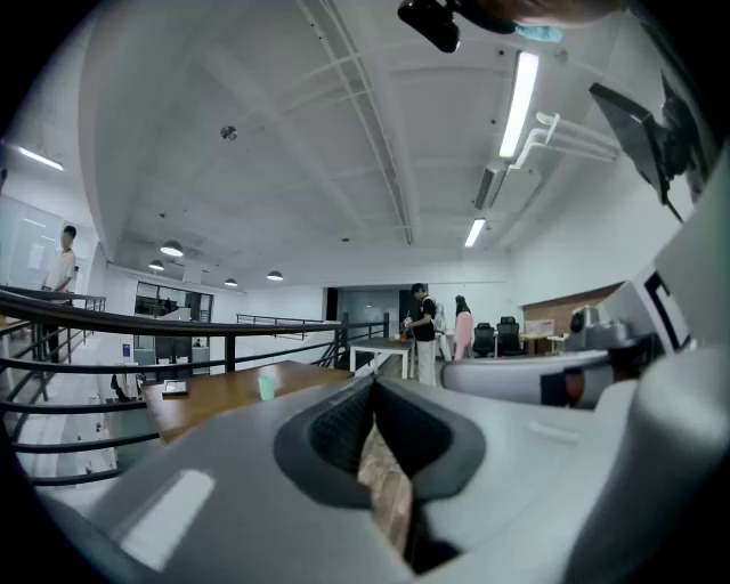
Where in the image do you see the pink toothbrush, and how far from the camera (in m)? can't see any pink toothbrush
I'm wondering how far the surface at (439,216) is from the surface at (355,268). I need it in m. Digits only. 2.94
Which of the two, the surface at (453,251) or the surface at (286,248), is further from the camera? surface at (286,248)
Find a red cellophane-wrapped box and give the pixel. not found
Given the cup and the surface at (378,222), return the one closer to the camera. cup
